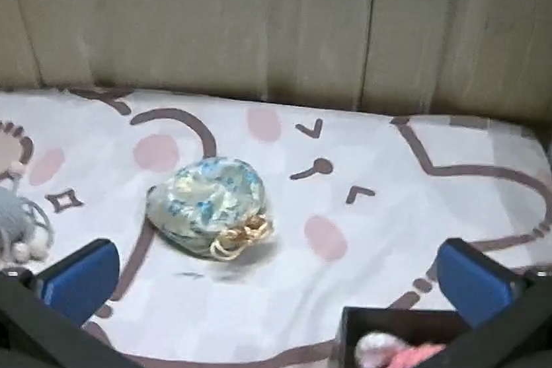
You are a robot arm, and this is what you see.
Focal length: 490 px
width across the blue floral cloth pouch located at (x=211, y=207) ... 3 in
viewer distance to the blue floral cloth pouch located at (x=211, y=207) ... 14 in
